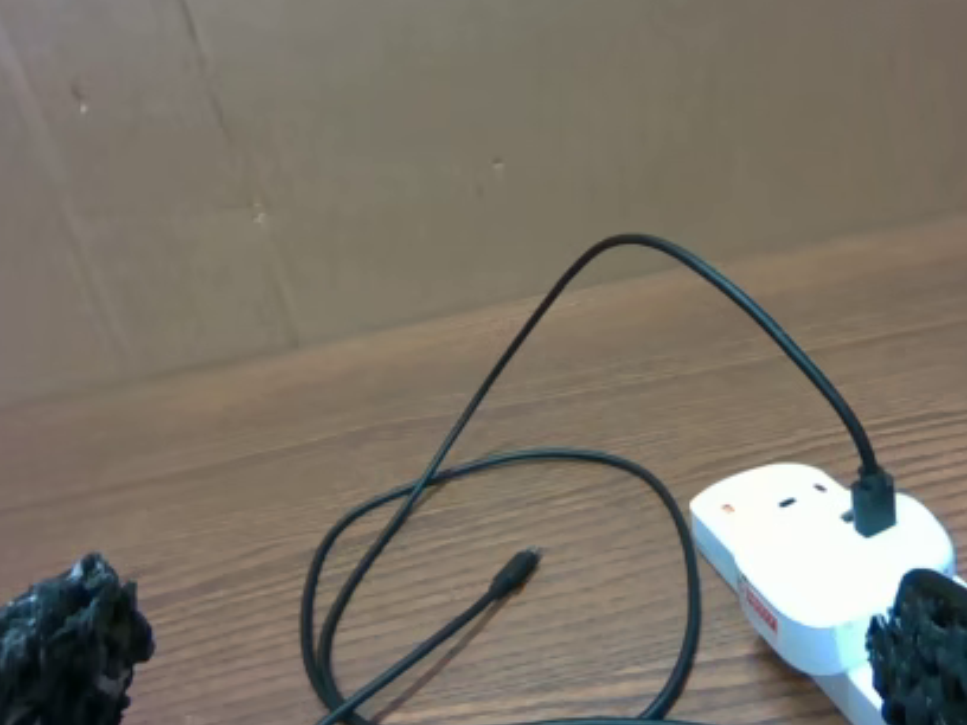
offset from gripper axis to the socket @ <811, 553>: Right 9.8 centimetres / down 10.8 centimetres
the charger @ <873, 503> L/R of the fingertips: Right
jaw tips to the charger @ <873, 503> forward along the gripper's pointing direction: 13.5 centimetres
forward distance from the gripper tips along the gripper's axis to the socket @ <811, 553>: 13.4 centimetres
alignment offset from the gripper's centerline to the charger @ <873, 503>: Right 11.6 centimetres / down 8.8 centimetres
